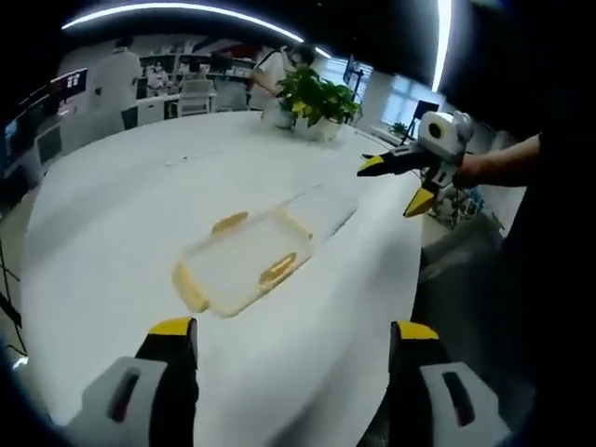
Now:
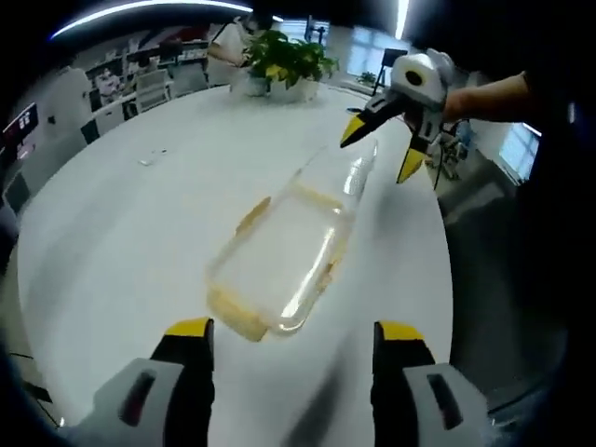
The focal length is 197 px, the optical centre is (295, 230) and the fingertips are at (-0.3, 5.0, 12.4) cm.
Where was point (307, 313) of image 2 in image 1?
[245, 306]
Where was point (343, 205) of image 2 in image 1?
[313, 236]
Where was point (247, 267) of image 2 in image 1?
[212, 261]
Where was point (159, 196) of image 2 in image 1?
[171, 193]
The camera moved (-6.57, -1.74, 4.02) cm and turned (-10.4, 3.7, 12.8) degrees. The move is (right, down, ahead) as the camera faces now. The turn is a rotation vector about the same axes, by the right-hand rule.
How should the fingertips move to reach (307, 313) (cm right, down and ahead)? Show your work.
In image 1: (245, 306)
Lens distortion: small
Corrected for the turn = (245, 306) rotated by (10.4, -3.7, -12.8) degrees = (248, 278)
Shift in x = 248 - 307 = -59 px
Pixels from centre = 248 - 295 = -47 px
Depth = (focal length * move right - pixels from centre * move ahead) / shift = (197 * (-6.57) - (-47) * 4.02) / (-59) = (-1294.29 - (-188.94)) / (-59) = -1105.35 / (-59) = 18.7 cm
Right of the camera: about 1.3 cm
Down from the camera: about 8.3 cm
From the fingertips = (right, down, depth) - fingertips = (1.3, 8.3, 18.7) - (-0.3, 5.0, 12.4) = (1.6, 3.3, 6.3) cm
Between the fingers? no
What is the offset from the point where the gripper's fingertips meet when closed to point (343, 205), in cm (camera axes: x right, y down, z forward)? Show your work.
In image 1: (313, 236)
Lens distortion: small
Corrected for the turn = (313, 236) rotated by (10.4, -3.7, -12.8) degrees = (297, 198)
Shift in x = 297 - 343 = -46 px
Pixels from centre = 297 - 295 = 2 px
Depth = (focal length * move right - pixels from centre * move ahead) / shift = (197 * (-6.57) - 2 * 4.02) / (-46) = (-1294.29 - 8.04) / (-46) = -1302.33 / (-46) = 28.3 cm
Right of the camera: about 7.1 cm
Down from the camera: about -3.8 cm
From the fingertips = (right, down, depth) - fingertips = (7.1, -3.8, 28.3) - (-0.3, 5.0, 12.4) = (7.4, -8.8, 15.9) cm
Between the fingers? no
